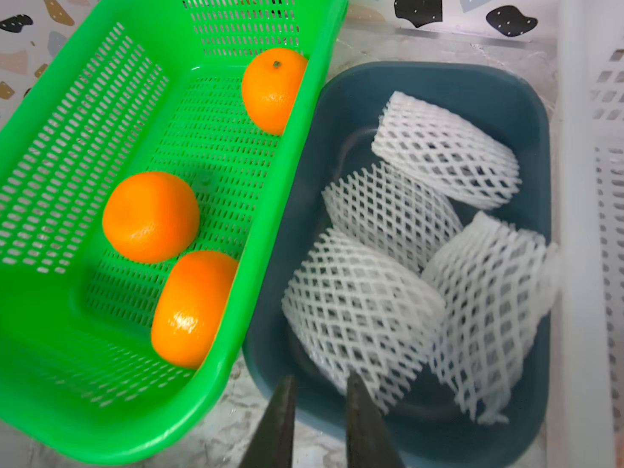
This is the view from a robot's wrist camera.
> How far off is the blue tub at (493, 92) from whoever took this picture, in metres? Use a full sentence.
The depth of the blue tub at (493, 92) is 0.208 metres.
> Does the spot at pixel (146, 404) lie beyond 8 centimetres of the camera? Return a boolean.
True
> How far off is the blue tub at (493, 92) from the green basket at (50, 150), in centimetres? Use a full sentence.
The straight-line distance between the green basket at (50, 150) and the blue tub at (493, 92) is 38.0 centimetres.
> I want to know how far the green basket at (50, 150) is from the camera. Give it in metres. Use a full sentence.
The green basket at (50, 150) appears at a camera distance of 0.267 metres.
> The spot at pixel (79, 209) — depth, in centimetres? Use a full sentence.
The distance from the camera to the spot at pixel (79, 209) is 29.0 centimetres.
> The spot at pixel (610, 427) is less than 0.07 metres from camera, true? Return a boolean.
False
